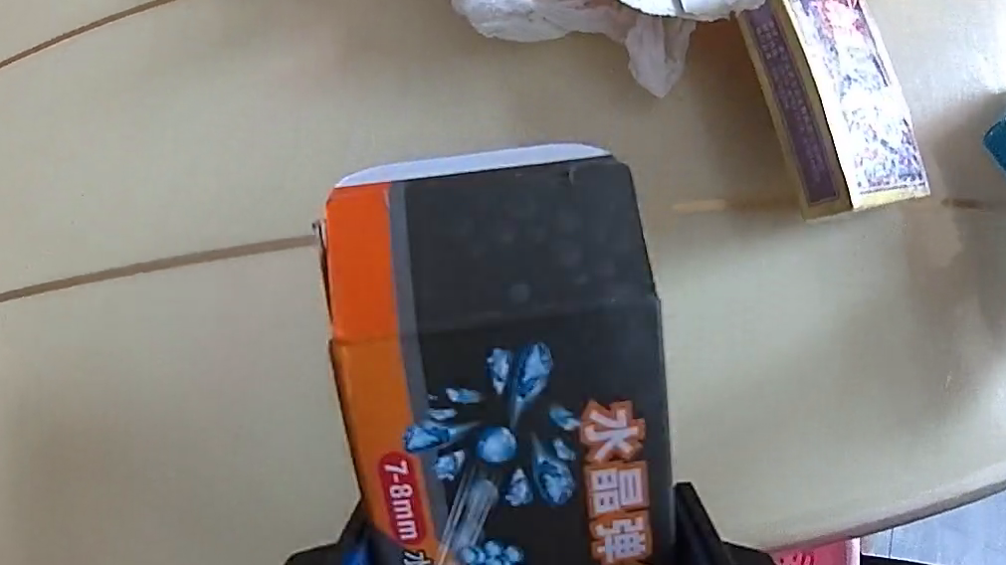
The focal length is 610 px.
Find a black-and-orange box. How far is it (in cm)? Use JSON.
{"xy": [498, 406], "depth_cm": 9.1}
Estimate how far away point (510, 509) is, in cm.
9.4
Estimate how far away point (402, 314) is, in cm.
8.8
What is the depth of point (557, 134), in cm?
18.0
